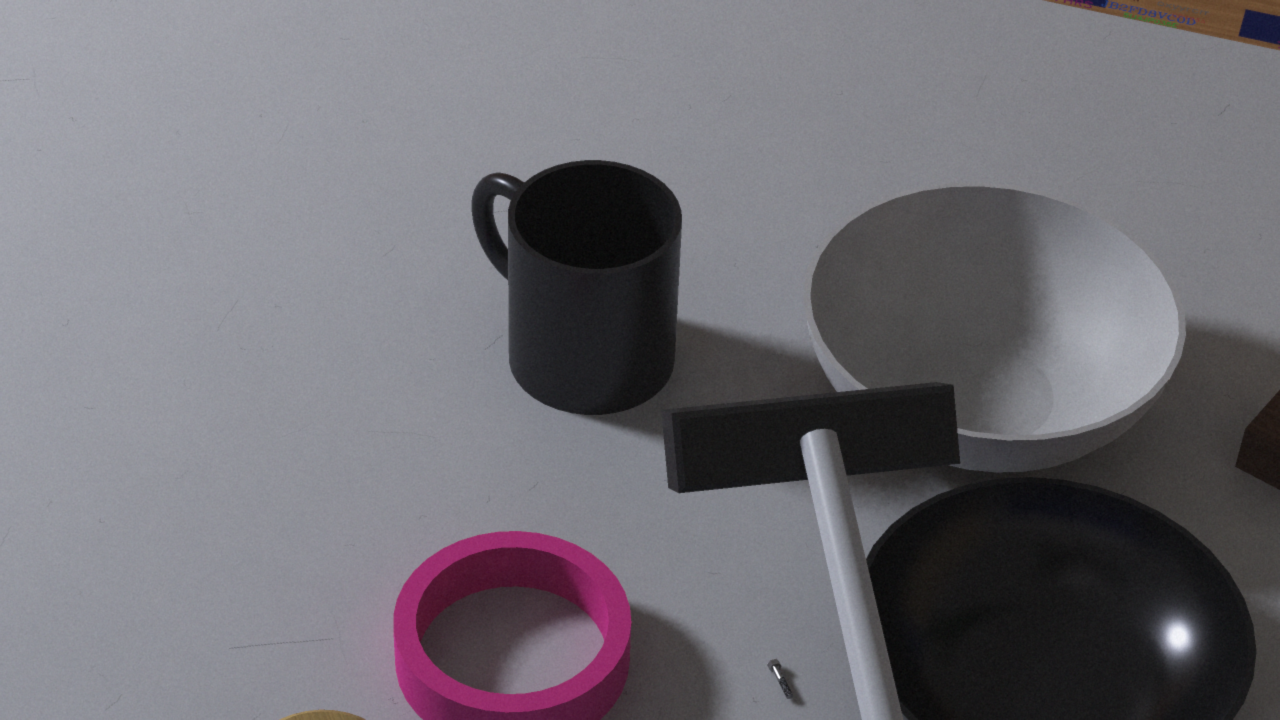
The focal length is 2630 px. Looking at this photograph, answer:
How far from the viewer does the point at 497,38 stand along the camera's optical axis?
1352mm

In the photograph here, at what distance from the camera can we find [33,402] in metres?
1.151

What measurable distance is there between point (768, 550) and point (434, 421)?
0.527ft

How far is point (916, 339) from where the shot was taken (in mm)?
1189

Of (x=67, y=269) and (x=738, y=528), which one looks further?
(x=67, y=269)

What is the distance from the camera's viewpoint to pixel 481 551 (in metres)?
1.064

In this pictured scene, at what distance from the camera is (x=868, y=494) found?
112.6cm

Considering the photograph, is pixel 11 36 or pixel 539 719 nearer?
pixel 539 719

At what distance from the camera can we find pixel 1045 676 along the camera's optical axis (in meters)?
1.051

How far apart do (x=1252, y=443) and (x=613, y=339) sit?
10.93 inches

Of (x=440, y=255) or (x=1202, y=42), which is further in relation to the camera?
(x=1202, y=42)

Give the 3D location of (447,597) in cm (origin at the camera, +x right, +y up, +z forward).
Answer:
(-7.8, -9.6, 106.9)

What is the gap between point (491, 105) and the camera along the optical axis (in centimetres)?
131.2

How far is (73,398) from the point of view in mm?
1154

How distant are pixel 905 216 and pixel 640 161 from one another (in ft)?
0.511

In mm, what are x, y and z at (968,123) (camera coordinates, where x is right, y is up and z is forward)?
(164, 118, 1312)

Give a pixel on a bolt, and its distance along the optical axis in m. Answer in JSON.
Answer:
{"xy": [775, 668], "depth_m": 1.050}

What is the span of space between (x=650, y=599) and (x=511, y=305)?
0.151 meters
